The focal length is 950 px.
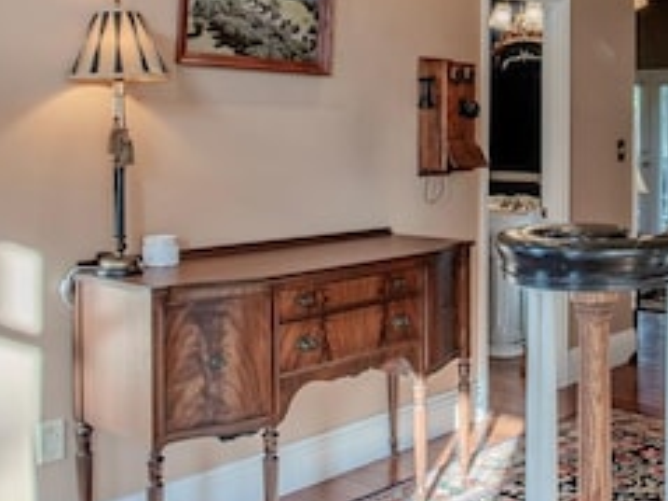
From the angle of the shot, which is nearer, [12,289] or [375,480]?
[12,289]

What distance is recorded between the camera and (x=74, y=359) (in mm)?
2938

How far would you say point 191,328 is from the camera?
2.65 m

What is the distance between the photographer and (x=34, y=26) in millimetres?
2762

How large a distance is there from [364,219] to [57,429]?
4.38ft

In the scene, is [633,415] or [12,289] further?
[633,415]

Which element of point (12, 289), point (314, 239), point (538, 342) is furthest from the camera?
point (314, 239)

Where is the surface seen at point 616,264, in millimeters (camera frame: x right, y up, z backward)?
(319, -16, -1044)

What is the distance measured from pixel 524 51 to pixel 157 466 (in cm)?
338

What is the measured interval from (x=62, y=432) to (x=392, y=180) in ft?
5.02

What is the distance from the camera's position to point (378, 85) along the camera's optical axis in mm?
3702

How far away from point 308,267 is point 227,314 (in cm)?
32

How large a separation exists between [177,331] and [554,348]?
166 centimetres

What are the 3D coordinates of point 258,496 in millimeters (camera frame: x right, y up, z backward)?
(-235, -822, -3426)

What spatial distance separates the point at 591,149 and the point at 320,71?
6.21 ft

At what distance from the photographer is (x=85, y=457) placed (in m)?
2.93

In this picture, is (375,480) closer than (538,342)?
No

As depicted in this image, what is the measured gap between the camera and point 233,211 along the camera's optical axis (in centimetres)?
327

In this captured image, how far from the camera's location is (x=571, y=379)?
4573 millimetres

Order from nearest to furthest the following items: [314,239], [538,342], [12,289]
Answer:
1. [538,342]
2. [12,289]
3. [314,239]

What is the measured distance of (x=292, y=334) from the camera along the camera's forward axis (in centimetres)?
284

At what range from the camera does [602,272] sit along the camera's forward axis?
1.04 meters

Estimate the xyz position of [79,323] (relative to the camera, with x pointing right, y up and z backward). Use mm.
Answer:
(-707, -193, -2894)
